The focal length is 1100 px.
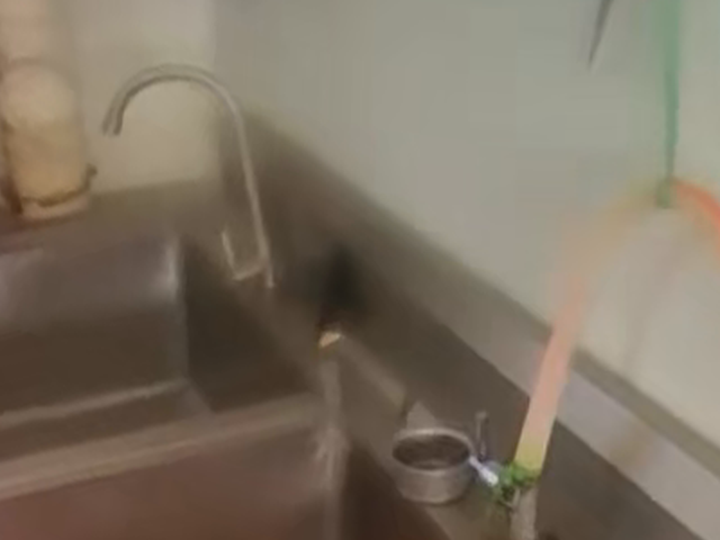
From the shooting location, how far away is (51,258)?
151.5cm

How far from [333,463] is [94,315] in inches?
23.62

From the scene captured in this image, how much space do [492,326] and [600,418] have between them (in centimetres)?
15.6

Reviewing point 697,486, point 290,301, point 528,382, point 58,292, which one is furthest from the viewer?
point 58,292

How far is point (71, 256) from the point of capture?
1.548 meters

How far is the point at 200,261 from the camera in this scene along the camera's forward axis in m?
1.465

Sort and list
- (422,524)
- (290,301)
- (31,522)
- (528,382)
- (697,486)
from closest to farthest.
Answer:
1. (697,486)
2. (528,382)
3. (422,524)
4. (31,522)
5. (290,301)

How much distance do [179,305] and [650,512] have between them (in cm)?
82.5

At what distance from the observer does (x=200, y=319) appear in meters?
1.478

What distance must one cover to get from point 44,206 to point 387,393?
2.207 feet

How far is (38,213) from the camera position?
1.598 m

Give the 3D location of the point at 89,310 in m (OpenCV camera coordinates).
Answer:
(-0.389, 0.058, 1.558)

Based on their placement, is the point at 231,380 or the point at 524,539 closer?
the point at 524,539

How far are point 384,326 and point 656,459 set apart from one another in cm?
41.4

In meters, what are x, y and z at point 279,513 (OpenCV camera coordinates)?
(-0.081, 0.247, 1.109)

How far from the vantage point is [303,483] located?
43.27 inches

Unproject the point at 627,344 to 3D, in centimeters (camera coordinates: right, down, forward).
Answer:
(22.9, 6.5, 96.4)

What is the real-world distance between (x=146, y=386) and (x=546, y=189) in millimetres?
693

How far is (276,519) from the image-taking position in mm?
1110

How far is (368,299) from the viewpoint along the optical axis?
3.910ft

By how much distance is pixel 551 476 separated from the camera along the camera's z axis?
90.6cm

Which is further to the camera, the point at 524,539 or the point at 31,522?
the point at 31,522

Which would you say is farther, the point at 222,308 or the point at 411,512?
the point at 222,308
